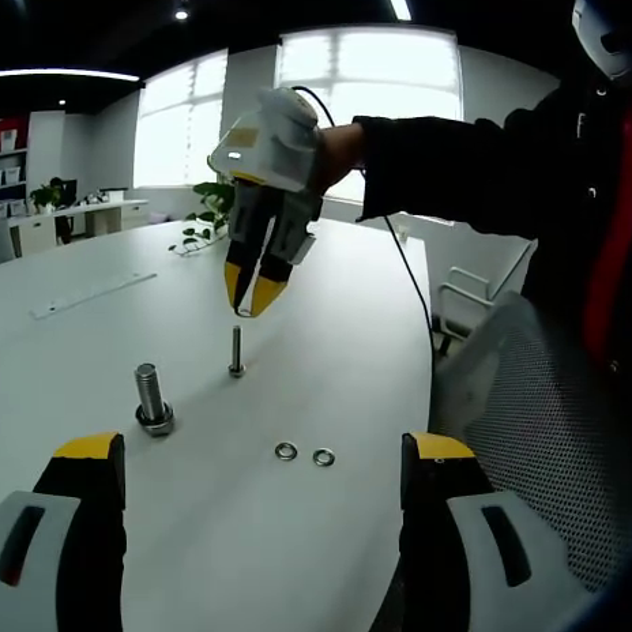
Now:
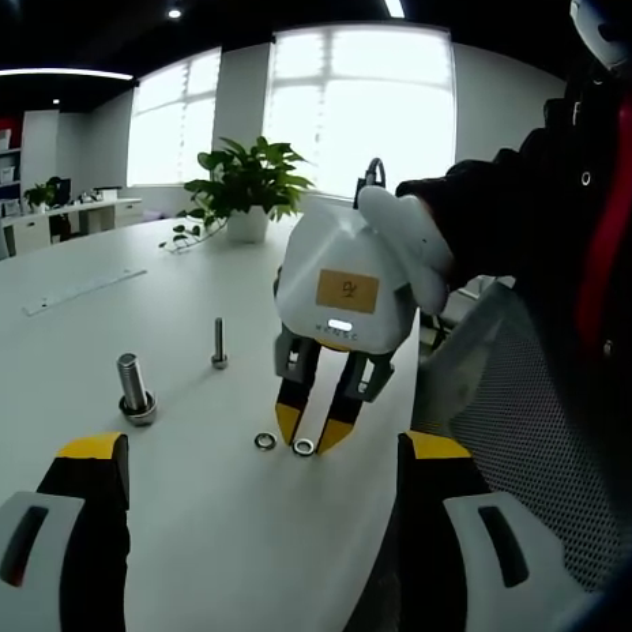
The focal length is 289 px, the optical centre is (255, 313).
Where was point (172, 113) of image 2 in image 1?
[178, 115]
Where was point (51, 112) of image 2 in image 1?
[56, 113]
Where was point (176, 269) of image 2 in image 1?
[186, 272]
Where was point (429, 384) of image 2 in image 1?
[443, 390]
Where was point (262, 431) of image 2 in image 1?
[282, 440]
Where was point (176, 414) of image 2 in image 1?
[193, 424]
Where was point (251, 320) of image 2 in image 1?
[265, 326]
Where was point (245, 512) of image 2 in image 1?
[267, 523]
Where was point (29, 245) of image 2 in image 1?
[35, 246]
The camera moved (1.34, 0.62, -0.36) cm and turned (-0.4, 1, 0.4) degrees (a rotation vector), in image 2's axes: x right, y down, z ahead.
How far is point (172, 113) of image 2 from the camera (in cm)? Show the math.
Same point in image 1: (178, 115)
Lens distortion: too large to triangulate
Estimated depth: about 308.9 cm
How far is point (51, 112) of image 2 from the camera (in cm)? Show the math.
Same point in image 1: (56, 113)
Lens distortion: too large to triangulate
Estimated depth: about 339.8 cm
